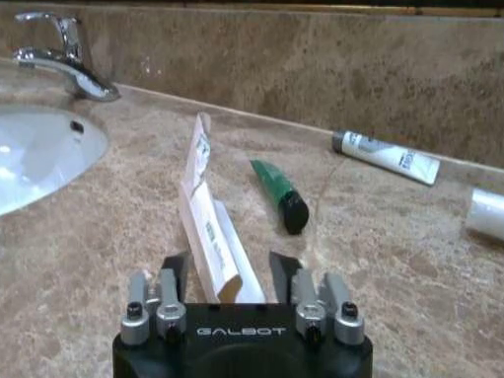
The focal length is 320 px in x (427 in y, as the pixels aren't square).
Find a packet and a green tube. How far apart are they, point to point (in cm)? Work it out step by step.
Packet: pixel (208, 225), depth: about 22.7 cm
Green tube: pixel (275, 191), depth: about 30.3 cm
Gap in the image plane: about 6.3 cm
Depth gap = 30.3 - 22.7 = 7.6 cm
Total distance = sqrt(gap in the image plane^2 + depth gap^2) = sqrt(6.3^2 + 7.6^2) = 9.9 cm
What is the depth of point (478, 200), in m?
0.268
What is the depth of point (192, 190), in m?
0.265
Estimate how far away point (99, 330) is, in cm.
21.4
